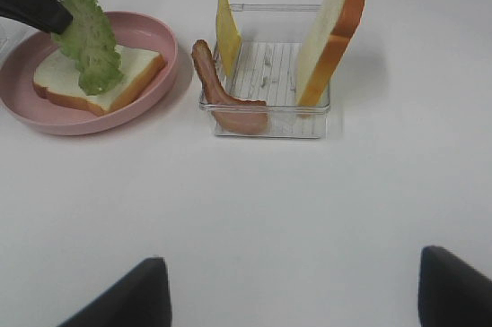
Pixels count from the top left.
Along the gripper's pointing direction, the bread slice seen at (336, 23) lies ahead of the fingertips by 33.2 cm.
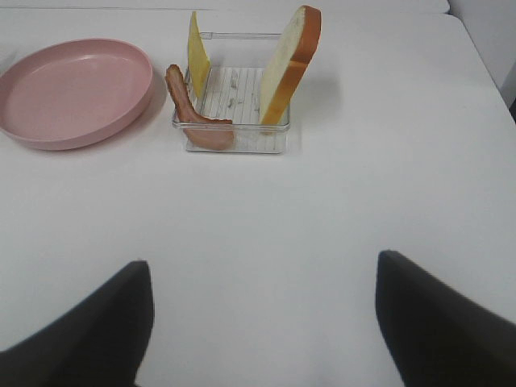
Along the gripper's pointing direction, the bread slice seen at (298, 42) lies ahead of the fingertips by 33.3 cm.
